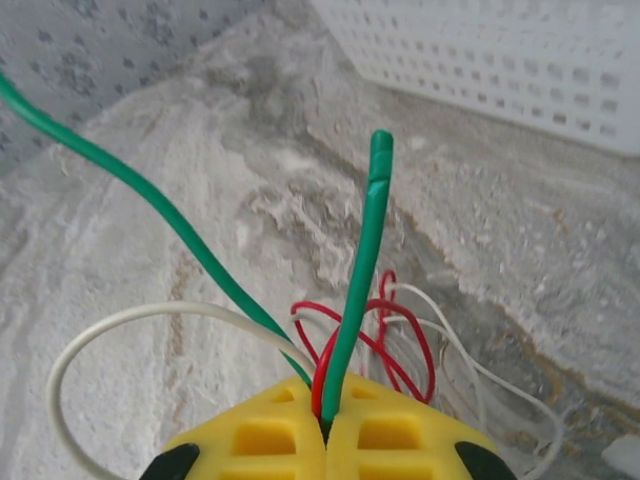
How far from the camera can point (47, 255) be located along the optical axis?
303 mm

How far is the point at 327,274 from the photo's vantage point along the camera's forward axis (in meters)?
0.201

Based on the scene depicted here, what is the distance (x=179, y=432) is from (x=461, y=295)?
133mm

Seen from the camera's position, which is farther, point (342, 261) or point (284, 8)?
point (284, 8)

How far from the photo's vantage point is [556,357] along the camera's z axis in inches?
5.60

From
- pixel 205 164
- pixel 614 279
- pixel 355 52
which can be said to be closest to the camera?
pixel 614 279

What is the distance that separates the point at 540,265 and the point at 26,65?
546mm

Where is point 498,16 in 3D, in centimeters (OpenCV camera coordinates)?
(6.9, -8.7, 15.9)

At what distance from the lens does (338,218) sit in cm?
22.4

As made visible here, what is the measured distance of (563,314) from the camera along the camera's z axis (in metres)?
0.151

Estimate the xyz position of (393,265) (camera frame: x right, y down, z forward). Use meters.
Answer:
(0.034, 0.012, 0.191)

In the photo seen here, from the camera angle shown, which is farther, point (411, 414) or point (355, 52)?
point (355, 52)

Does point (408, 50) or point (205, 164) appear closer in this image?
point (408, 50)

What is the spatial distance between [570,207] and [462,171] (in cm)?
5.5

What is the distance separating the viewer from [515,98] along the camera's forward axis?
0.640ft

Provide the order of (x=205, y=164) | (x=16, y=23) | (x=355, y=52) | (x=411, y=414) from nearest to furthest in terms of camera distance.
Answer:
1. (x=411, y=414)
2. (x=355, y=52)
3. (x=205, y=164)
4. (x=16, y=23)

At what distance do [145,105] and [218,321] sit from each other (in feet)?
1.019

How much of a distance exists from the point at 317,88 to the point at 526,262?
22.0 centimetres

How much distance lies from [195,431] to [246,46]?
0.439 metres

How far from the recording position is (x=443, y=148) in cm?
23.0

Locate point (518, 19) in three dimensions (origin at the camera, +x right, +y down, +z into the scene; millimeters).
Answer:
(75, -83, 154)

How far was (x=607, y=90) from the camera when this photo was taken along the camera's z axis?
153 mm

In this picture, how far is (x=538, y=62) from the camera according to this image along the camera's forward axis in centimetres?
16.5
